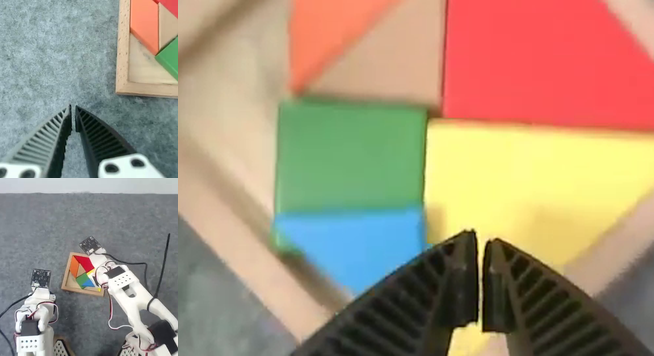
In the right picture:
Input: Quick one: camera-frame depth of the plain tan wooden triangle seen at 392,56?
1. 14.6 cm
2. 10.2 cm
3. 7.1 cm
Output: 1. 14.6 cm
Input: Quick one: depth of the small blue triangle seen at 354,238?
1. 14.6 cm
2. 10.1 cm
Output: 1. 14.6 cm
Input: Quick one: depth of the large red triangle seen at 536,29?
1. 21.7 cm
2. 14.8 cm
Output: 2. 14.8 cm
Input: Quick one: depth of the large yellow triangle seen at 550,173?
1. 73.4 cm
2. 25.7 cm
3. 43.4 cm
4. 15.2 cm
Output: 4. 15.2 cm
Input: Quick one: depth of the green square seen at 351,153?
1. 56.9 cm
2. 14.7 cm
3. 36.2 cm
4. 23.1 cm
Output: 2. 14.7 cm
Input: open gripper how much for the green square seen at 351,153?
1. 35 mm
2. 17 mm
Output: 1. 35 mm
